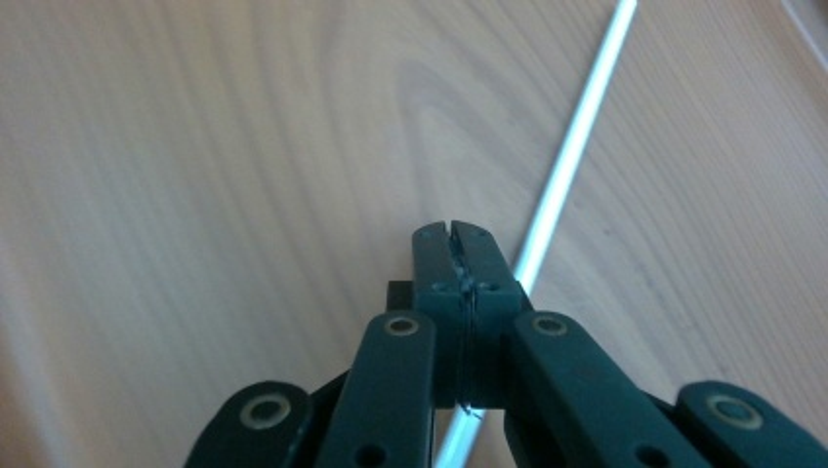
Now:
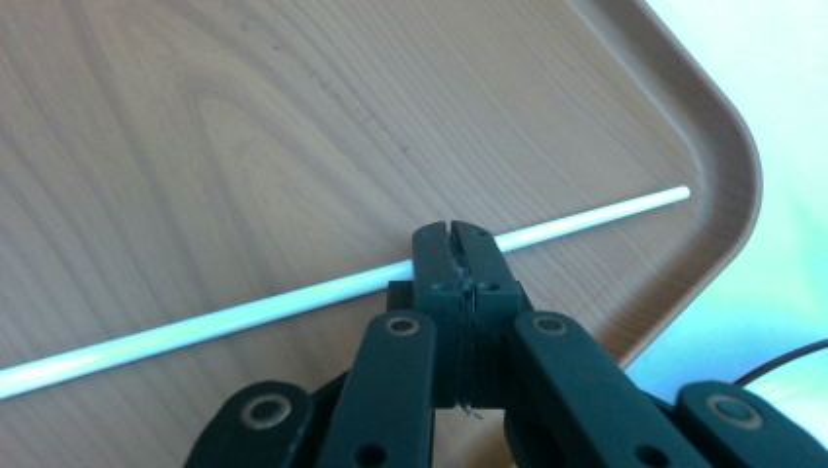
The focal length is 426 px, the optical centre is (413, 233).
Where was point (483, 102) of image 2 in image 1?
[816, 333]
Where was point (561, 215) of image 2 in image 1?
out of view
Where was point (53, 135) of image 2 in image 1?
[380, 281]
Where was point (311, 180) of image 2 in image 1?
hidden
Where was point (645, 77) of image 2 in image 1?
out of view
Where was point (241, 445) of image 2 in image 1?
on the gripper
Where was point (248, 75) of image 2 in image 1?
[574, 255]
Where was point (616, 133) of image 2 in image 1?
out of view
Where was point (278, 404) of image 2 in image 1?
on the gripper
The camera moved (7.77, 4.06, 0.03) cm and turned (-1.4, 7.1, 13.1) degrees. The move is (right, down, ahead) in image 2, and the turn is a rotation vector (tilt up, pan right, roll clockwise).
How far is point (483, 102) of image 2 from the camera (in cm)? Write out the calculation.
In image 1: (816, 333)
Lens distortion: small
Corrected for the turn = (816, 333) rotated by (1.4, -7.1, -13.1) degrees = (735, 234)
Shift in x = 735 - 483 = 252 px
Pixels from centre = 735 - 413 = 322 px
Depth = (focal length * move right - pixels from centre * move ahead) / shift = (426 * 7.77 - 322 * 0.03) / 252 = (3310.02 - 9.66) / 252 = 3300.36 / 252 = 13.1 cm
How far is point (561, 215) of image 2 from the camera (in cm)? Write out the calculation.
In image 1: out of view, so can't triangulate
Depth by eye ~ 12.8 cm
